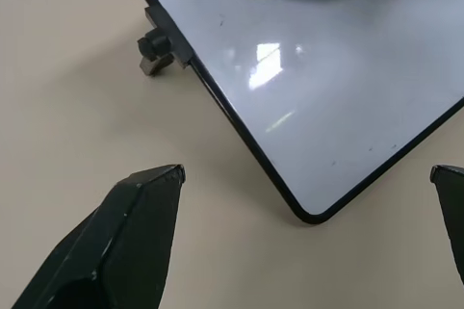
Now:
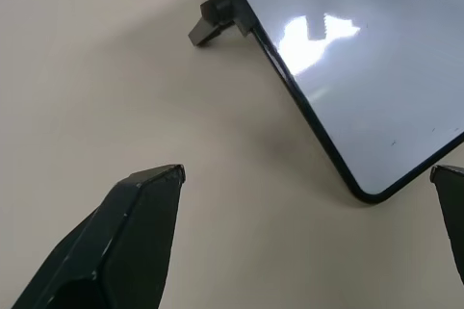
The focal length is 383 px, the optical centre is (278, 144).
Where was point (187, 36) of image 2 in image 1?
[138, 67]
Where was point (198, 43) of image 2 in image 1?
[150, 73]
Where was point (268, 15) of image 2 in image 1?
[204, 48]
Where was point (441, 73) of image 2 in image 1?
[377, 94]
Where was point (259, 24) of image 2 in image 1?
[196, 57]
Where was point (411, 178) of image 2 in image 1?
[352, 196]
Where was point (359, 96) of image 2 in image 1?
[298, 121]
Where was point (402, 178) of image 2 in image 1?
[344, 197]
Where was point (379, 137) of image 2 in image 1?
[319, 158]
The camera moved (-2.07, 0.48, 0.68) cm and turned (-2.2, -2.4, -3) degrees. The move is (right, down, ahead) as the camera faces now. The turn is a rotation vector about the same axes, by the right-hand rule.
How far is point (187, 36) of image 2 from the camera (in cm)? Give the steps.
In image 1: (138, 67)
Lens distortion: small
Without the rotation = (138, 67) rotated by (2.2, 2.4, 3) degrees = (159, 46)
Disparity in x = 159 - 187 = -28 px
Pixels from centre = 159 - 278 = -119 px
Depth = (focal length · move right - pixels from centre · move ahead) / disparity = (383 · (-2.07) - (-119) · 0.68) / (-28) = (-792.81 - (-80.92)) / (-28) = -711.89 / (-28) = 25.4 cm
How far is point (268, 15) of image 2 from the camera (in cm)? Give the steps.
In image 1: (204, 48)
Lens distortion: small
Without the rotation = (204, 48) rotated by (2.2, 2.4, 3) degrees = (225, 30)
Disparity in x = 225 - 268 = -43 px
Pixels from centre = 225 - 278 = -53 px
Depth = (focal length · move right - pixels from centre · move ahead) / disparity = (383 · (-2.07) - (-53) · 0.68) / (-43) = (-792.81 - (-36.04)) / (-43) = -756.77 / (-43) = 17.6 cm
